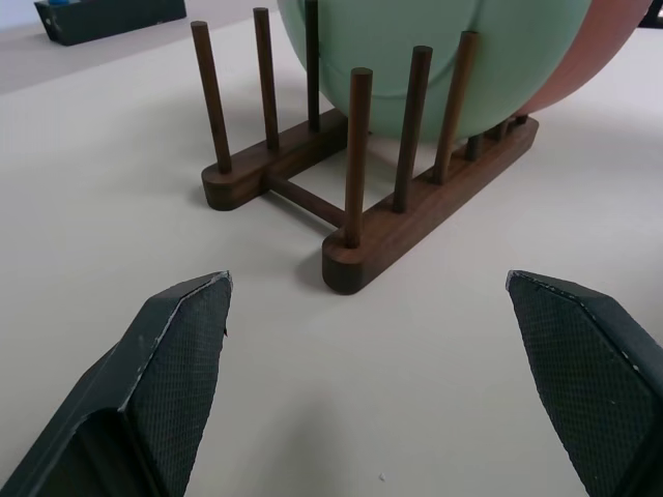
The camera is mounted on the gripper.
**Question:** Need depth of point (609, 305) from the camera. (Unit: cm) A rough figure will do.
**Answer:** 7

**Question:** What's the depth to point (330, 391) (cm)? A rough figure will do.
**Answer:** 15

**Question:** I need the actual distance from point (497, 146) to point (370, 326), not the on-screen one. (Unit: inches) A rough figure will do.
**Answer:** 6

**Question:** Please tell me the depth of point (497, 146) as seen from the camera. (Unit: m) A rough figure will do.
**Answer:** 0.27

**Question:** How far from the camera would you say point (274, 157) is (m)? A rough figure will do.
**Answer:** 0.26

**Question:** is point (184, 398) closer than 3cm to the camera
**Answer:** No

